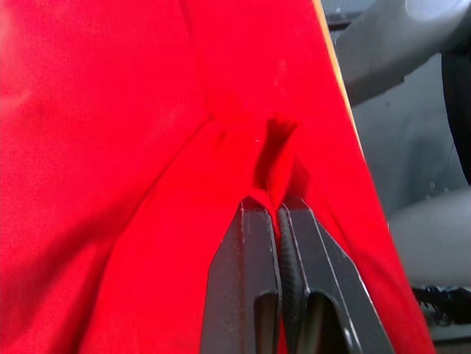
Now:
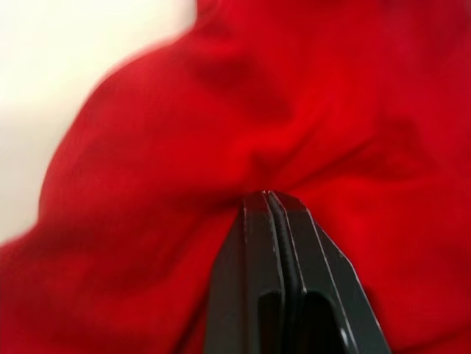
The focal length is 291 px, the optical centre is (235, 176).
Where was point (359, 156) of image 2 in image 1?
[175, 165]
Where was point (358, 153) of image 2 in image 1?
[172, 162]
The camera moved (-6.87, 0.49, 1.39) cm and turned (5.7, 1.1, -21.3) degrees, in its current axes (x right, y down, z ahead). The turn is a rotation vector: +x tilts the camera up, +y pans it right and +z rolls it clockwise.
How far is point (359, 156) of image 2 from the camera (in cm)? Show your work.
Same point in image 1: (175, 165)
Lens distortion: small
Without the rotation = (175, 165) rotated by (-5.7, -1.1, 21.3) degrees = (172, 171)
Shift in x = 172 - 359 = -187 px
Pixels from centre = 172 - 235 = -63 px
Depth = (focal length · move right - pixels from centre · move ahead) / shift = (291 · (-6.87) - (-63) · 1.39) / (-187) = (-1999.17 - (-87.57)) / (-187) = -1911.6 / (-187) = 10.2 cm
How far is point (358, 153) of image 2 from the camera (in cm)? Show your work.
Same point in image 1: (172, 162)
Lens distortion: small
Without the rotation = (172, 162) rotated by (-5.7, -1.1, 21.3) degrees = (171, 167)
Shift in x = 171 - 358 = -187 px
Pixels from centre = 171 - 235 = -64 px
Depth = (focal length · move right - pixels from centre · move ahead) / shift = (291 · (-6.87) - (-64) · 1.39) / (-187) = (-1999.17 - (-88.96)) / (-187) = -1910.21 / (-187) = 10.2 cm
